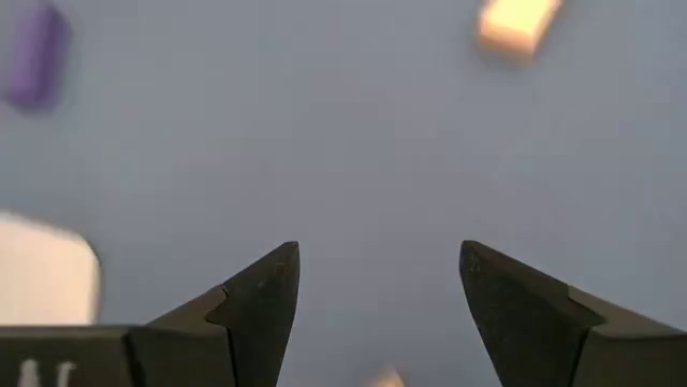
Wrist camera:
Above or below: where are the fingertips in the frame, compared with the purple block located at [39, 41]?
below
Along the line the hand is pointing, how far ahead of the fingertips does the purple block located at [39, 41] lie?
about 0.167 metres
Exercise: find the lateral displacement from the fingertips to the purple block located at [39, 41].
left: 0.226 metres
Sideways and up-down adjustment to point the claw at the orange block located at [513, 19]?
right: 0.074 metres, up: 0.077 metres
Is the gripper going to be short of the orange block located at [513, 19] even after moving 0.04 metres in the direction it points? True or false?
true
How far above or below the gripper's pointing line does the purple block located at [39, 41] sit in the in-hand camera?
up: 0.072 metres
